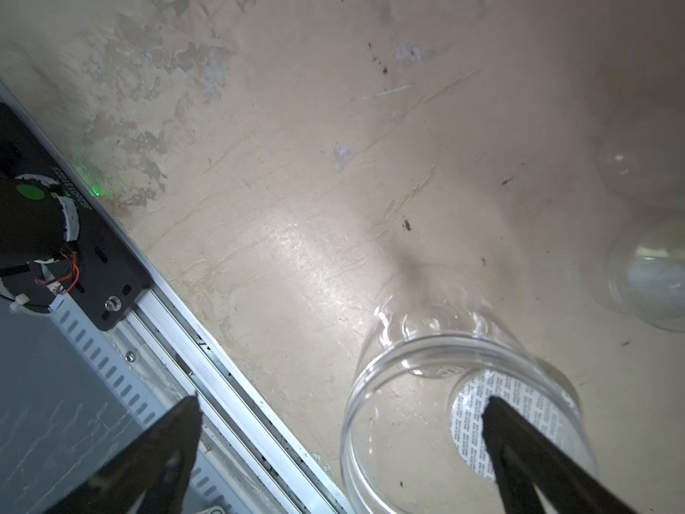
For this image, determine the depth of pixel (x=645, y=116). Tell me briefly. Maybe 162 mm.
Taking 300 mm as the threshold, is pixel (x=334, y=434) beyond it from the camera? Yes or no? No
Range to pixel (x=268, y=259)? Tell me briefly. Close to 225 mm.
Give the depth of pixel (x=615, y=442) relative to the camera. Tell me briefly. Maybe 197 mm.
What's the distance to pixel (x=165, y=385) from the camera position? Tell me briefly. Pixel (x=165, y=385) sits about 267 mm away.
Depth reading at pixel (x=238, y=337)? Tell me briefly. 244 mm from the camera.
